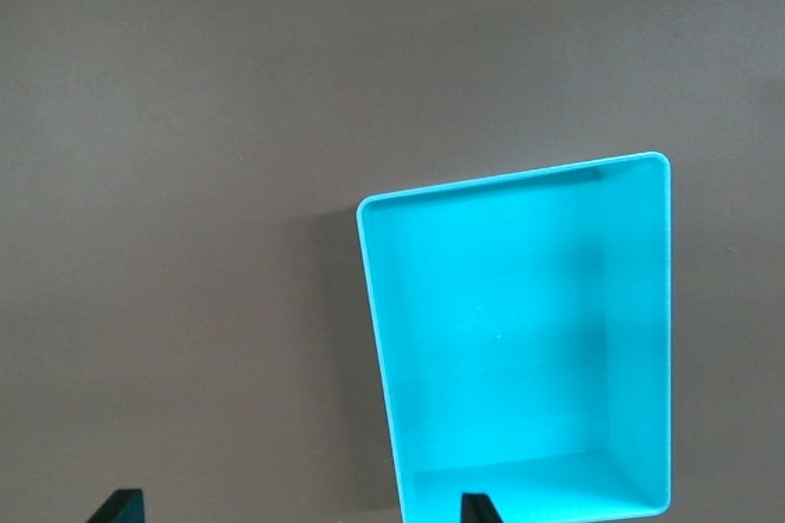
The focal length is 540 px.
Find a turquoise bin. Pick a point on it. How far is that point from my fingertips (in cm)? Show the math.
Where the fingertips would meet: at (307, 505), depth ≈ 16.4 cm
Turquoise bin: at (528, 349), depth ≈ 55.0 cm
Ahead = object depth − fingertip depth = 55.0 − 16.4 = 38.6 cm
Right of the fingertips ≈ 20.0 cm
Down from the fingertips ≈ -1.9 cm
Total distance = √(ahead² + right² + down²) = √(38.6² + 20.0² + (-1.9)²) = 43.5 cm
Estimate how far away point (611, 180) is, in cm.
49.2
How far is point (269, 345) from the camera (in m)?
0.56
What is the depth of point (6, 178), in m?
0.53
